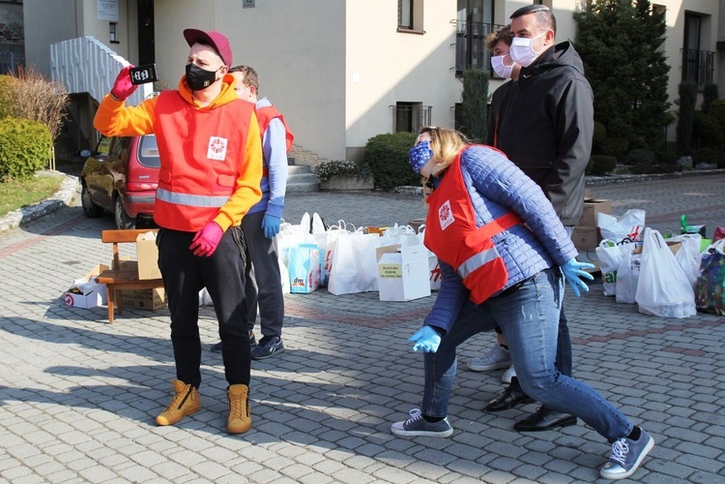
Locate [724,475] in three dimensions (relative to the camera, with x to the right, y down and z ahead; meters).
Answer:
(1.70, 1.10, 3.75)

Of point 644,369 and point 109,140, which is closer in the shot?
point 644,369

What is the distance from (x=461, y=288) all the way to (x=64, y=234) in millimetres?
9614

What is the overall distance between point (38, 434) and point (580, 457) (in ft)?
9.63

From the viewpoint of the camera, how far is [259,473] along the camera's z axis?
3.89 m

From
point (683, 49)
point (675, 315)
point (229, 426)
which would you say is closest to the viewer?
point (229, 426)

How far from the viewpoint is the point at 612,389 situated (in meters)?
5.00

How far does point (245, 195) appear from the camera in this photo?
4398 mm

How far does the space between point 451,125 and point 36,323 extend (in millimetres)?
14955

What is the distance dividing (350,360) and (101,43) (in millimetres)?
18621

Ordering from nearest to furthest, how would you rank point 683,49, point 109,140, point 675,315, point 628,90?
1. point 675,315
2. point 109,140
3. point 628,90
4. point 683,49

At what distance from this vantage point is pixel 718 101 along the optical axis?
25.8 meters

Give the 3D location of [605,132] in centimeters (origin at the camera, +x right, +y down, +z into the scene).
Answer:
(683, -308, 2242)

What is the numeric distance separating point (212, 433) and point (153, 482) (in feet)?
2.11

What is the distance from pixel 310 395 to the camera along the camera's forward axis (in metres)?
5.02

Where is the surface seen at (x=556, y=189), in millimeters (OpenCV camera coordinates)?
(1054, -286, 4336)

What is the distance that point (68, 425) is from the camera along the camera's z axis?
4.57 m

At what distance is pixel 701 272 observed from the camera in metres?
6.97

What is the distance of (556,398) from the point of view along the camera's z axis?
3793mm

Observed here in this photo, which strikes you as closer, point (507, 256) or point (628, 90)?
point (507, 256)

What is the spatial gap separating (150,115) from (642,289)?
4.56m

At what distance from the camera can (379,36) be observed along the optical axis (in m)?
18.7

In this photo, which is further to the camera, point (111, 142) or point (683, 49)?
point (683, 49)
